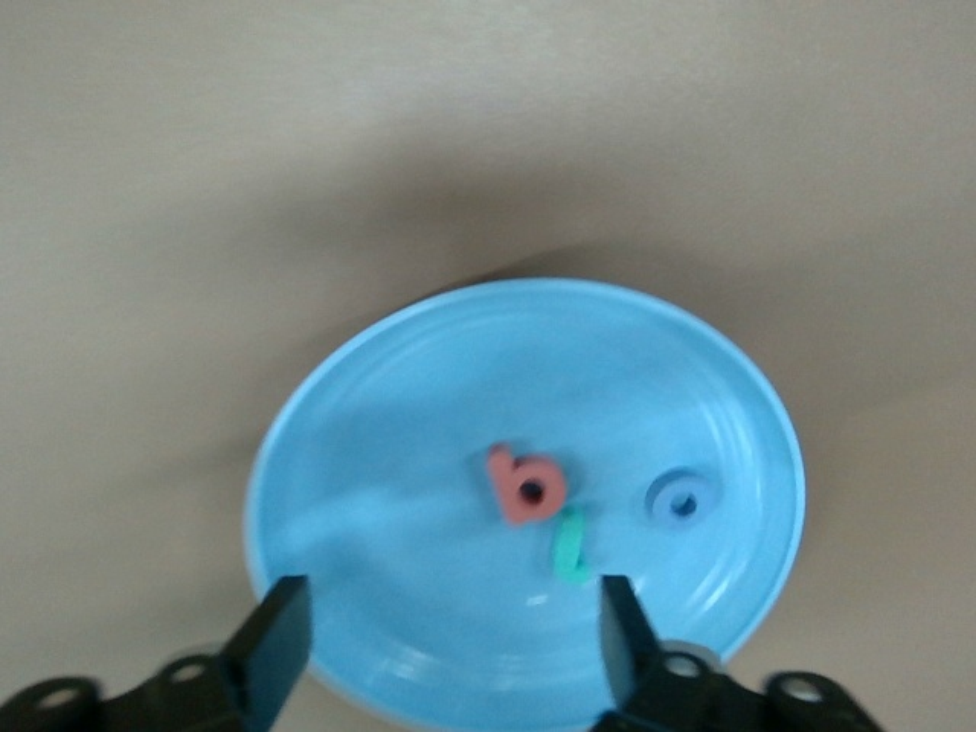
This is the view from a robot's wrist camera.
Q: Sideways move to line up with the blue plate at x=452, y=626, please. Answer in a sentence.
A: That's 0.7cm to the left.
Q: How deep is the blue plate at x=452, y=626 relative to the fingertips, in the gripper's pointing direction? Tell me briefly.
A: The blue plate at x=452, y=626: 7.5cm.
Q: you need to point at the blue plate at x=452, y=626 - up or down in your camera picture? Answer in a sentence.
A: Nudge it down.
